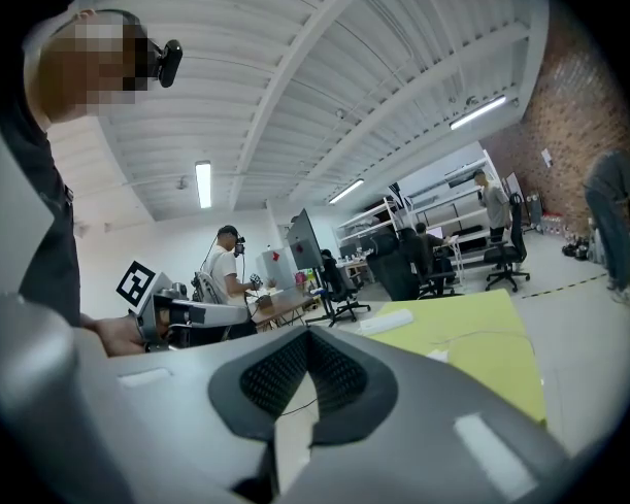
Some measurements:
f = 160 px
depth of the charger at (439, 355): 1 ft
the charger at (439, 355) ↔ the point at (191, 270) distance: 12 ft
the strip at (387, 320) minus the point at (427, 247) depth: -4 ft
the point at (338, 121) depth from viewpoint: 6 ft
